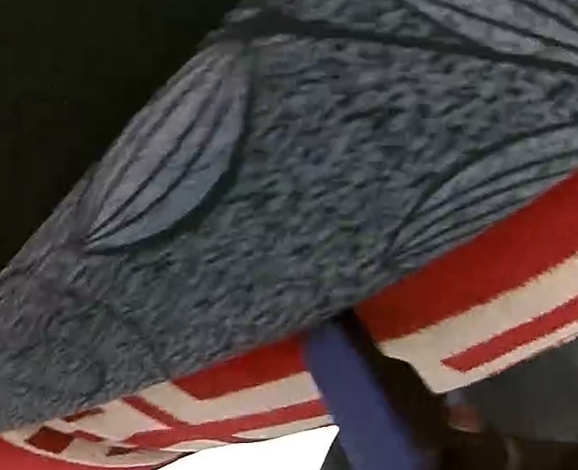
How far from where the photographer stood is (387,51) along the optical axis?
0.073 metres

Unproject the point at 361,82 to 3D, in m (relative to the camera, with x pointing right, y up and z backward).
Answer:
(0.011, 0.021, -0.076)

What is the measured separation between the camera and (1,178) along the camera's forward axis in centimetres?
10.3

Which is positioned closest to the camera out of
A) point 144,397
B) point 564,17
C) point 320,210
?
point 564,17

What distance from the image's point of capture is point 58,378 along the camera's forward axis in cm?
12.8

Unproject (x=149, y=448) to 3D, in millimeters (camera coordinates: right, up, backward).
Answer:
(-52, -89, -213)

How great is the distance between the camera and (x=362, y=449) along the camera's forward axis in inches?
3.67

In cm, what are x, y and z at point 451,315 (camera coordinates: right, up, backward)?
(3.6, -1.8, -11.7)

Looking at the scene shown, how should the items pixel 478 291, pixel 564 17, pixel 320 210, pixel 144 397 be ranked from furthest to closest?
pixel 144 397, pixel 478 291, pixel 320 210, pixel 564 17

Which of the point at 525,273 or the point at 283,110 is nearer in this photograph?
the point at 283,110

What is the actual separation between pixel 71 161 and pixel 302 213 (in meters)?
0.043

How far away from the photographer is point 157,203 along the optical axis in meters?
0.092

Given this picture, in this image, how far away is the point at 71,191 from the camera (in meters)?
0.098

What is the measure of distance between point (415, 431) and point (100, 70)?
0.254ft

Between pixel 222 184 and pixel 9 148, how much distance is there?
1.81 inches

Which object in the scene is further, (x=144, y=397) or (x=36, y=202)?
(x=144, y=397)

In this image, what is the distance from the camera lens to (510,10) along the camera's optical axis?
6.6cm

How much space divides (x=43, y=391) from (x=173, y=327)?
0.052 meters

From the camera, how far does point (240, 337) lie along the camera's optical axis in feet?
0.360

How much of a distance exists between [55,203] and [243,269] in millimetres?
39

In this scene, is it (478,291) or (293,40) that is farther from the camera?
(478,291)

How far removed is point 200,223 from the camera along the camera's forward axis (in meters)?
0.094

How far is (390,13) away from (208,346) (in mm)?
74
